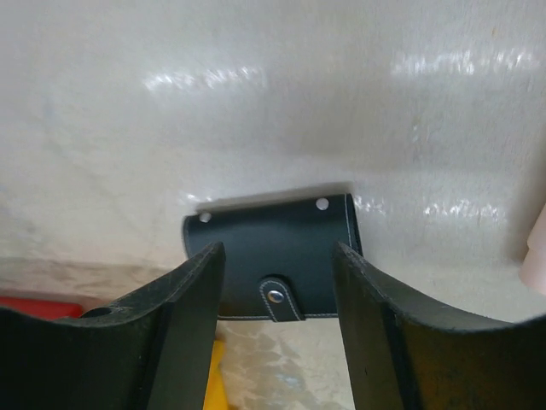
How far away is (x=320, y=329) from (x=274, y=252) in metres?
0.08

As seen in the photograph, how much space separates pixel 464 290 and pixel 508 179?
7.4cm

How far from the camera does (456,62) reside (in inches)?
6.05

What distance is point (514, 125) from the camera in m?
0.16

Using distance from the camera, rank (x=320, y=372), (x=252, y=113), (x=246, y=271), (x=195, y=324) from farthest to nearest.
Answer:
(x=320, y=372)
(x=246, y=271)
(x=252, y=113)
(x=195, y=324)

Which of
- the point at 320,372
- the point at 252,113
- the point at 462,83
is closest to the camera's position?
the point at 462,83

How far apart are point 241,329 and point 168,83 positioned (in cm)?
18.1

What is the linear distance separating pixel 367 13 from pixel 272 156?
0.277ft

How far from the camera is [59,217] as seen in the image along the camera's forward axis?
24.8 centimetres

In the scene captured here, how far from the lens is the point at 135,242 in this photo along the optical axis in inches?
9.55

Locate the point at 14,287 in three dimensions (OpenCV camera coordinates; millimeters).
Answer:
(-236, 69, 296)

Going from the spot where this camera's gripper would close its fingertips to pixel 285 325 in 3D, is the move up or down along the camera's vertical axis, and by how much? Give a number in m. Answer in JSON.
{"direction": "down", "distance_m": 0.068}

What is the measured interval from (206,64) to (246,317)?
0.16 meters

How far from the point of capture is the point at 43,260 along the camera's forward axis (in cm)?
27.2

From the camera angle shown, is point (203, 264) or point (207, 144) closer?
point (203, 264)

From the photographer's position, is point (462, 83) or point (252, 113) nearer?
point (462, 83)

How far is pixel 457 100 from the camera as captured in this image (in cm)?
16.1

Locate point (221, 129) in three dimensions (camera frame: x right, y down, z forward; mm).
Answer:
(-33, -46, 192)

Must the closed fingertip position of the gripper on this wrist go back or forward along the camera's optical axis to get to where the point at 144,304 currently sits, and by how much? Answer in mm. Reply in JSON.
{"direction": "back", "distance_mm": 69}

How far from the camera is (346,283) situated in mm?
113

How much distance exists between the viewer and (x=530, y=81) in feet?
0.50

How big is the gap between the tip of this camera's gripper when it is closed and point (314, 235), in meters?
0.04

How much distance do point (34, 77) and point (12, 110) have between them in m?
0.03

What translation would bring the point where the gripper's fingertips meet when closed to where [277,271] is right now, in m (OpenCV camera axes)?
(0.000, 0.019, 0.054)

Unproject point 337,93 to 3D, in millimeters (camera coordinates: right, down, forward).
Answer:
(29, -59, 171)

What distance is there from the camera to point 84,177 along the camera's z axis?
0.23 m

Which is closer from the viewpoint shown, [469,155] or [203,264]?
[203,264]
